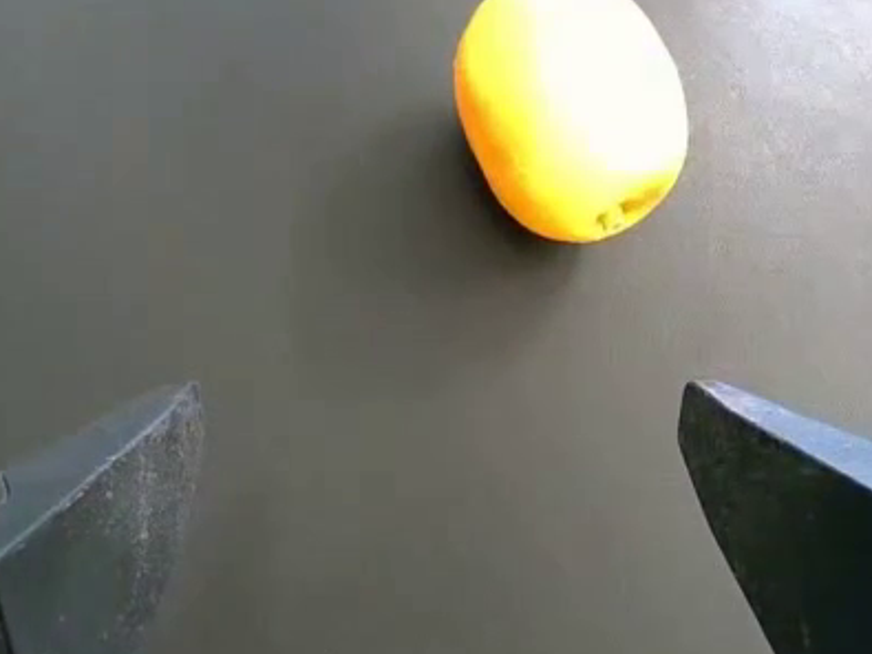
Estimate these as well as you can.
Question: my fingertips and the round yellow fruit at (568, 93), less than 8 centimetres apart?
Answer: no

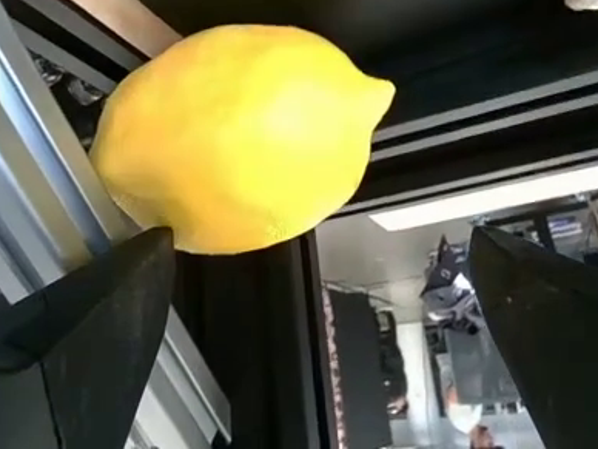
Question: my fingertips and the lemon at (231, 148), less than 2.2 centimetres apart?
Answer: no

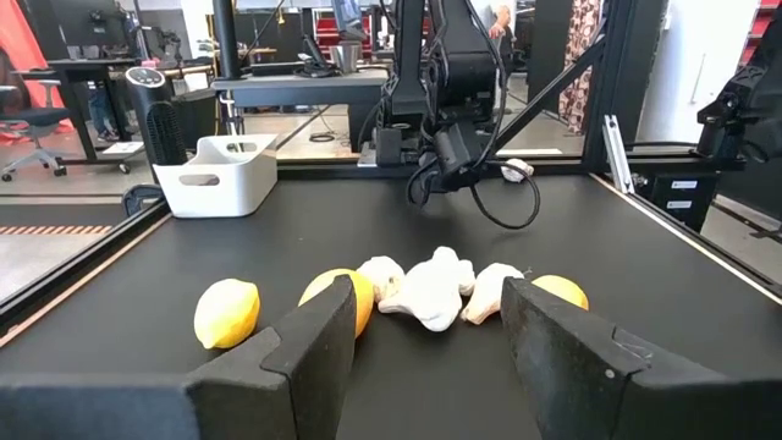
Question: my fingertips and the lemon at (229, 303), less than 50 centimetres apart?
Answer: yes

